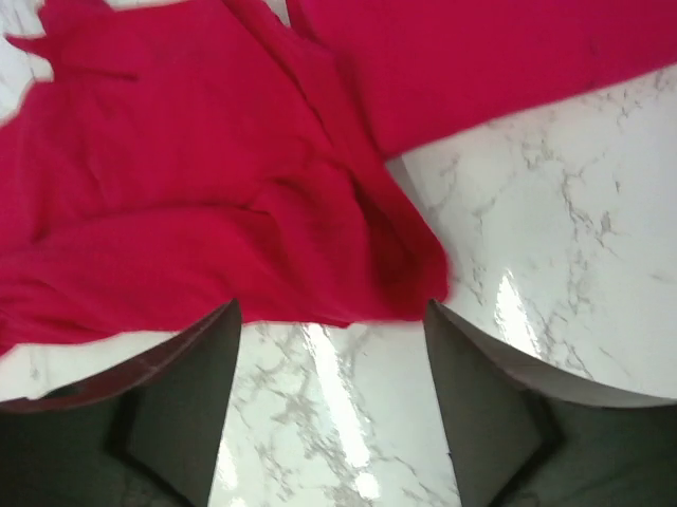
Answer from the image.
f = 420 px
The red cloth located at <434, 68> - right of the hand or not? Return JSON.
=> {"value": true}
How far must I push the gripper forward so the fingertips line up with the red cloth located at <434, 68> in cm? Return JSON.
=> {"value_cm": 14.8}
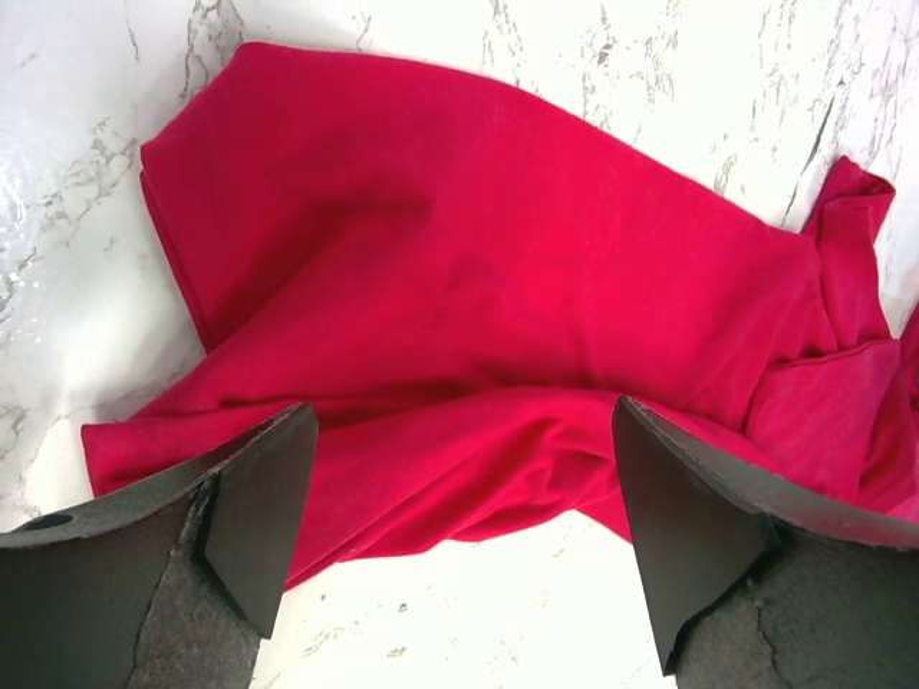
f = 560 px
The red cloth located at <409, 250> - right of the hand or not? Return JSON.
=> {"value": false}
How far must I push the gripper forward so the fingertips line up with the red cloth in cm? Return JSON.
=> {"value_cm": 8.3}
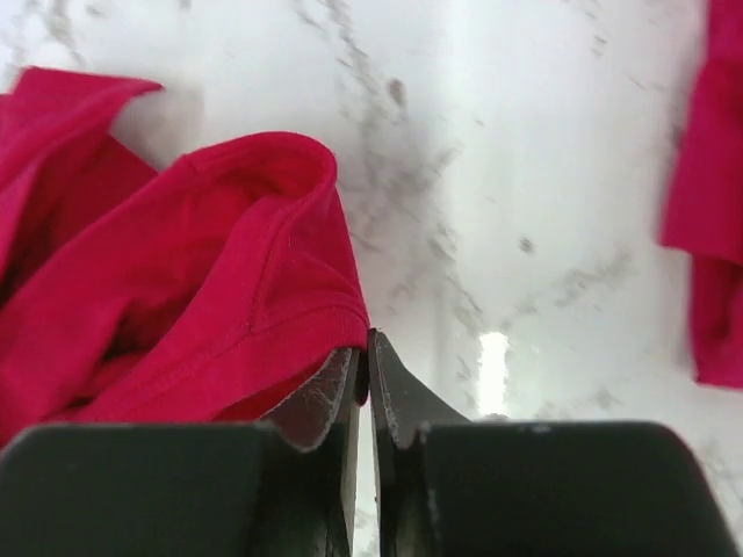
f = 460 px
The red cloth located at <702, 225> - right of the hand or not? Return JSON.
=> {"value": true}
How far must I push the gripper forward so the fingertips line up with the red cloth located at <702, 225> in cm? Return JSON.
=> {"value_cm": 5.1}
